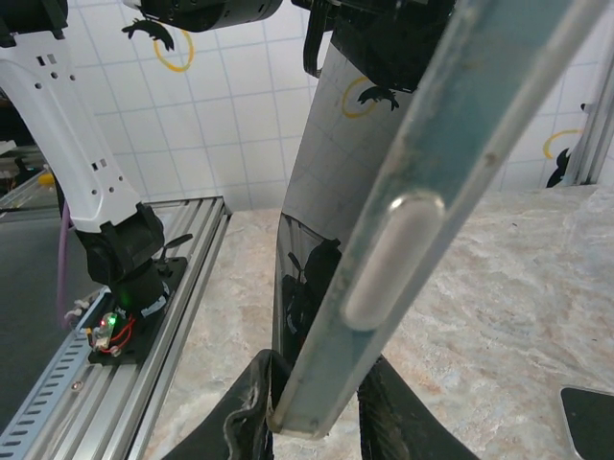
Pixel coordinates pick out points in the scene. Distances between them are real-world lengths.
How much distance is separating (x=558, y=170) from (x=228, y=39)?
0.681 meters

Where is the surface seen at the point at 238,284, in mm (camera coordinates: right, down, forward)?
(-105, 78, 545)

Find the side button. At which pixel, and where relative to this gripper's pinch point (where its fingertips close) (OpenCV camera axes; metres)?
[391,257], offset (0.010, -0.031, -0.039)

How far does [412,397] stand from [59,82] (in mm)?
417

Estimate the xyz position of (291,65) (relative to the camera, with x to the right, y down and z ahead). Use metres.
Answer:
(-0.034, -0.285, 0.646)

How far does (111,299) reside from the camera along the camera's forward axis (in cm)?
53.5

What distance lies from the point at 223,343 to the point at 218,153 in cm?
40.8

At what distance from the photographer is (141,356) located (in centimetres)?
44.0

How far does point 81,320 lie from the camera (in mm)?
509

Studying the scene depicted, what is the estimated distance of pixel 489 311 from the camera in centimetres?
45.3

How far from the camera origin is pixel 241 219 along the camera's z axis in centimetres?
70.2

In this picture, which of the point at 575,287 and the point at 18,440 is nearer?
the point at 18,440

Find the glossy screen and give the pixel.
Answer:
(317, 192)

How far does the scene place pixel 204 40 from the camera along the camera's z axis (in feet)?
2.044

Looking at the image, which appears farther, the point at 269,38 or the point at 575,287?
the point at 269,38

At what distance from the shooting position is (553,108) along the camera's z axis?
2.251ft

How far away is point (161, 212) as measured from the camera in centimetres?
75.6

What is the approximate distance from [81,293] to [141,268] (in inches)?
7.01

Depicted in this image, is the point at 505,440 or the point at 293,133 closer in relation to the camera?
the point at 505,440
